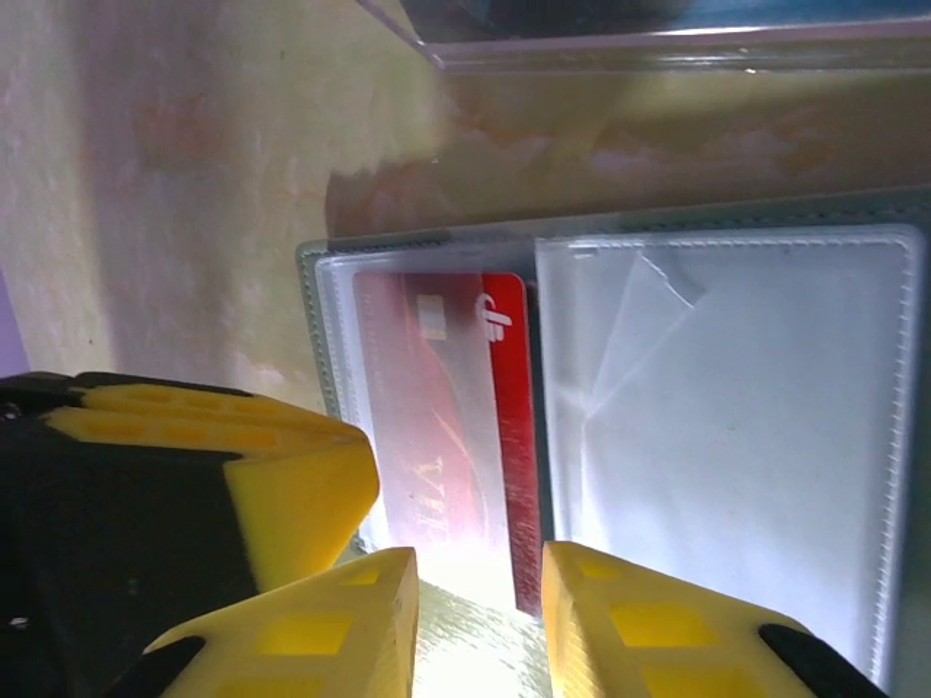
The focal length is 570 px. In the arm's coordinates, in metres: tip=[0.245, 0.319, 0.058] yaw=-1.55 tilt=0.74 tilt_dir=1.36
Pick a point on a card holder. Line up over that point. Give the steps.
Card holder: pixel (732, 348)
Going straight down, the gripper lands at: (592, 486)
Error right in the picture ≈ 0.025 m
Error up in the picture ≈ 0.033 m
Picture right, in the arm's axes = (cos(yaw), sin(yaw)) = (cos(-1.55), sin(-1.55)) = (0.021, -1.000)
Picture up, in the arm's axes = (-sin(yaw), cos(yaw)) = (1.000, 0.021)
Move = error right · picture right + error up · picture up = 0.025 · (0.021, -1.000) + 0.033 · (1.000, 0.021) = (0.034, -0.024) m
New position = tip + move = (0.245, 0.319) + (0.034, -0.024) = (0.279, 0.295) m
Distance to move = √(0.034² + (-0.024)²) = 0.042 m
Lined up before the move (within 0.02 m)? 0.042 ≥ 0.02, so no
